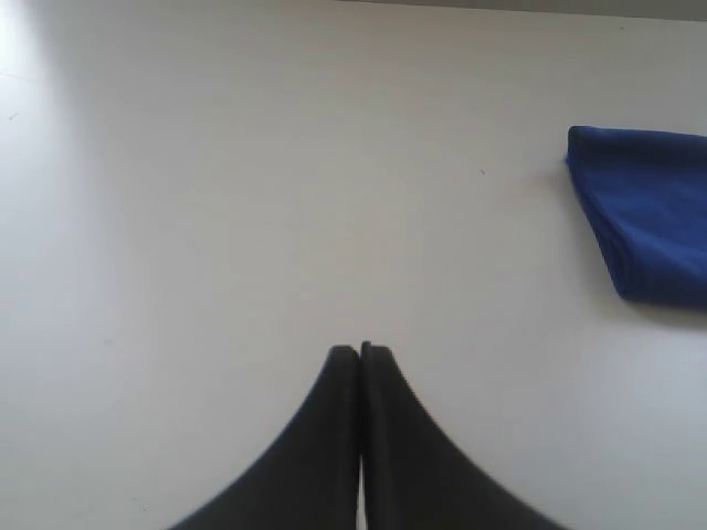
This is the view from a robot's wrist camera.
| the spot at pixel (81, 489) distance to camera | 21.0 centimetres |
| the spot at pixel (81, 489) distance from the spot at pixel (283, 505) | 18.6 centimetres |
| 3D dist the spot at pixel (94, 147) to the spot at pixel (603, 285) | 34.6 centimetres |
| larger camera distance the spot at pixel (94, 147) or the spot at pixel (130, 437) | The spot at pixel (94, 147) |
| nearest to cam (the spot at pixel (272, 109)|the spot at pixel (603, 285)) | The spot at pixel (603, 285) |
